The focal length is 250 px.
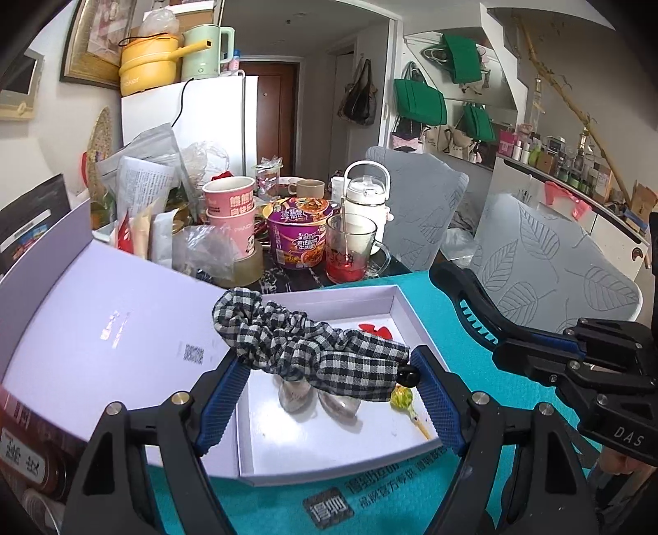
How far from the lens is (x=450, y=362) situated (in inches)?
12.20

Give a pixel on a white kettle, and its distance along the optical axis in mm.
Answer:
(366,202), 469 mm

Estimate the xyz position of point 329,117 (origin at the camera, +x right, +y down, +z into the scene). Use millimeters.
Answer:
(24, -1945, 2600)

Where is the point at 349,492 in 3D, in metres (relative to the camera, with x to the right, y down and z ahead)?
(0.021, 0.205, 0.177)

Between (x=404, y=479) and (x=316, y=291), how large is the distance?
0.25m

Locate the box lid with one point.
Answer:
[103, 325]

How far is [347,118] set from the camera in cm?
189.3

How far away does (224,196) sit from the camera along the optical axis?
33.9 cm

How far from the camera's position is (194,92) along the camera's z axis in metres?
0.59

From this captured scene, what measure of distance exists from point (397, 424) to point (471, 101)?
258.9 cm

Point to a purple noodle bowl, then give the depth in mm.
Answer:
[298, 231], 430 mm

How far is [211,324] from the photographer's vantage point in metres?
0.25

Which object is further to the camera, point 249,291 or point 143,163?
point 143,163

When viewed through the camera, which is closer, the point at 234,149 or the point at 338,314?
the point at 338,314

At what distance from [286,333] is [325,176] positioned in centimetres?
327.0

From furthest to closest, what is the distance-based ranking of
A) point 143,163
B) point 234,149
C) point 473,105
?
point 473,105, point 234,149, point 143,163

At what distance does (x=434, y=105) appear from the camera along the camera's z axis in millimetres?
1416

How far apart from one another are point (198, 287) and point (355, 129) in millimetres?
2296

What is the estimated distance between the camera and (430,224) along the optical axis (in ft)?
2.23

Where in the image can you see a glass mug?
(350, 251)

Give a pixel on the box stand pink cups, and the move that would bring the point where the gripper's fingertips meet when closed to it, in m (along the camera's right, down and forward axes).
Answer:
(230,210), offset (-0.148, -0.138, 0.226)

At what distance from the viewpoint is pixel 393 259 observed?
55.1 cm

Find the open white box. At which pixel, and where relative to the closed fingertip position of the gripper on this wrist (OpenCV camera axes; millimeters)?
(395,294), offset (100, -11, 230)
